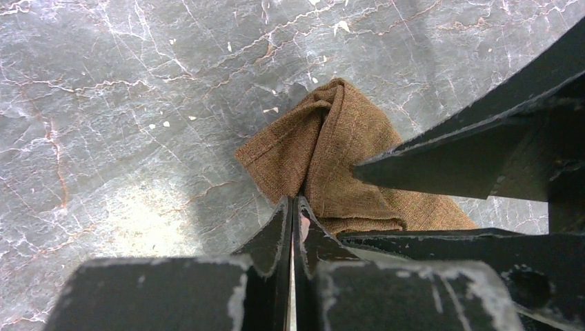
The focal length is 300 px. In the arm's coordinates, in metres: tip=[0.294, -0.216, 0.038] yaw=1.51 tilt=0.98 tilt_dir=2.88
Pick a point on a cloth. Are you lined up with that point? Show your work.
Cloth: pixel (299, 156)
Where the gripper would land if lowered straight down: (280, 201)
Error right in the picture ≈ 0.003 m
Error up in the picture ≈ 0.023 m
Picture right, in the arm's axes = (cos(yaw), sin(yaw)) = (cos(1.51), sin(1.51)) = (0.061, 0.998)
Picture up, in the arm's axes = (-sin(yaw), cos(yaw)) = (-0.998, 0.061)
Move = error right × picture right + error up × picture up = 0.003 × (0.061, 0.998) + 0.023 × (-0.998, 0.061) = (-0.023, 0.004) m
Goal = tip + move = (0.294, -0.216) + (-0.023, 0.004) = (0.271, -0.212) m
Length of the move = √((-0.023)² + 0.004²) = 0.023 m
Lined up (within 0.02 m)? 0.023 ≥ 0.02, so no
